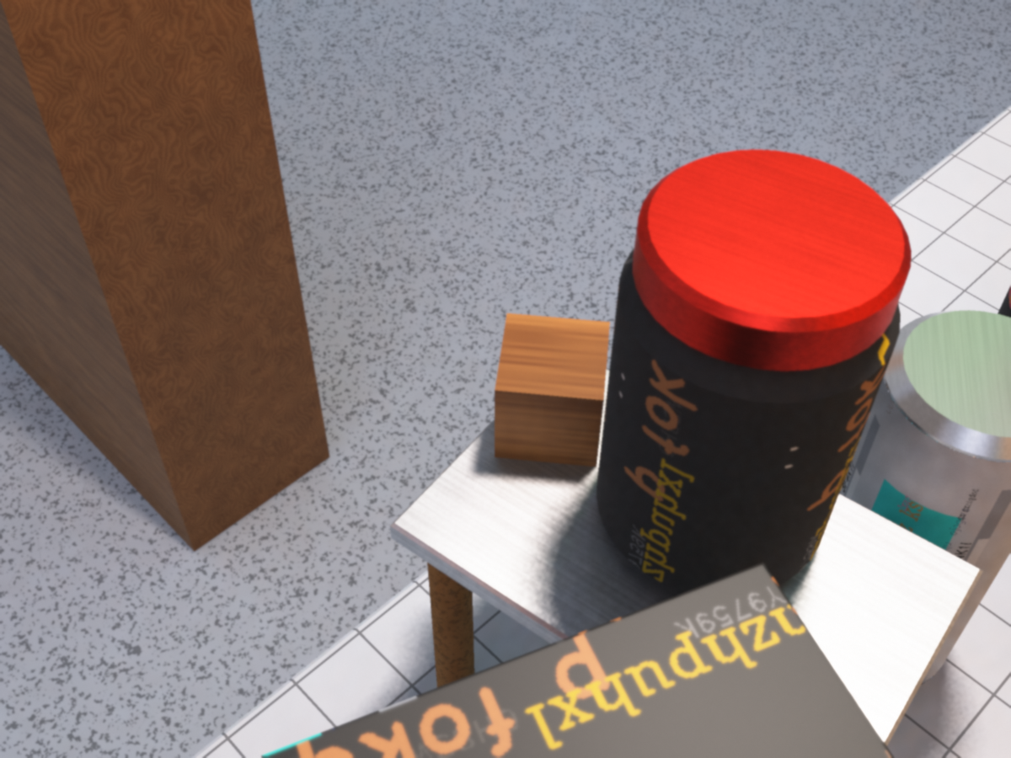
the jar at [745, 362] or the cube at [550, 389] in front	The jar.
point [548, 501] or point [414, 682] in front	Point [548, 501].
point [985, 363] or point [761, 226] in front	Point [761, 226].
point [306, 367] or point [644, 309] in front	Point [644, 309].
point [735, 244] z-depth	234 mm.
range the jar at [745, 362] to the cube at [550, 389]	83 mm.
